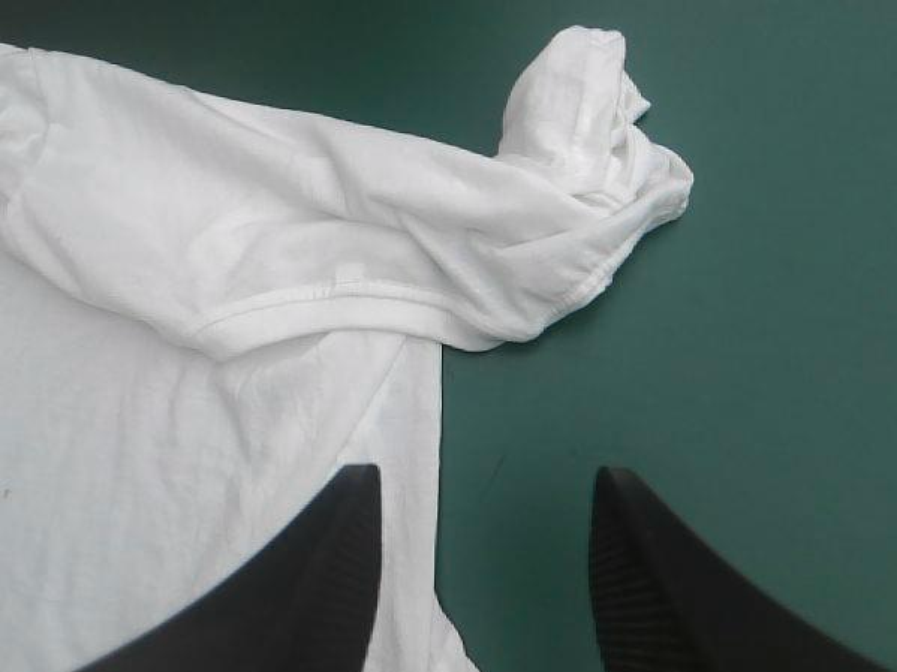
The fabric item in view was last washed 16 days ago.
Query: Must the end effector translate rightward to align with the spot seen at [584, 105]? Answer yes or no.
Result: yes
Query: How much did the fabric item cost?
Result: can't tell from the photo
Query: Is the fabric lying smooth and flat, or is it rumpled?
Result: rumpled and partly folded over
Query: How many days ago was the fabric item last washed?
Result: It was last washed 16 days ago.
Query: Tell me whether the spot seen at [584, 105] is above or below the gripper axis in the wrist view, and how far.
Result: 1.7 inches up
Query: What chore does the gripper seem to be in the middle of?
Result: Folding
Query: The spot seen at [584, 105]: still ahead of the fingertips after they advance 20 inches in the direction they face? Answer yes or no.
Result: no
